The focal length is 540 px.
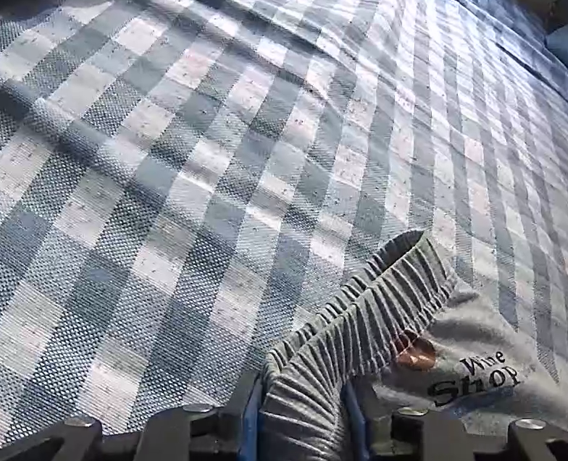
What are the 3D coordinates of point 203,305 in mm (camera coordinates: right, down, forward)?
(-26, 24, 174)

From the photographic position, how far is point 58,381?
0.442 ft

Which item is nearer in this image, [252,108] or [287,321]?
[287,321]

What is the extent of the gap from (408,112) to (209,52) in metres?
0.14

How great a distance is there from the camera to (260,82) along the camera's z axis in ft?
0.86

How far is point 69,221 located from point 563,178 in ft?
1.32

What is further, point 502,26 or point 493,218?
point 502,26

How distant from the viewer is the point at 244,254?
0.20 metres

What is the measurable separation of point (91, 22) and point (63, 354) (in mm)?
156

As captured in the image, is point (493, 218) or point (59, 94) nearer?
point (59, 94)

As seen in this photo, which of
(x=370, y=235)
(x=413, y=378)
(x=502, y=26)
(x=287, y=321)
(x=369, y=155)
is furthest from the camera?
(x=502, y=26)

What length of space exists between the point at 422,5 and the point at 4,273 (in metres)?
0.47

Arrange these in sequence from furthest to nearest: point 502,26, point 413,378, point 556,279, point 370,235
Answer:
point 502,26, point 556,279, point 370,235, point 413,378

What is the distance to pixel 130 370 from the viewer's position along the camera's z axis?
0.15 meters

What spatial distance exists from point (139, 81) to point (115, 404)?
13.7 centimetres

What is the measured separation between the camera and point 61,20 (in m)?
0.21

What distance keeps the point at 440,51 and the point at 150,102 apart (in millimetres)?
301

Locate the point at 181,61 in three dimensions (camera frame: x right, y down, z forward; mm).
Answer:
(-48, -78, 240)

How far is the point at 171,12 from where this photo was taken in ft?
0.85

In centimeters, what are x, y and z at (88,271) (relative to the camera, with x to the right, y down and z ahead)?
(-6.0, 1.2, 15.9)

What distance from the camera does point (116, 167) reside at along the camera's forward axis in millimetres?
187

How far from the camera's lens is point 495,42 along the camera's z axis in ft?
1.87

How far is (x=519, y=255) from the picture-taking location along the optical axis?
29.4 centimetres
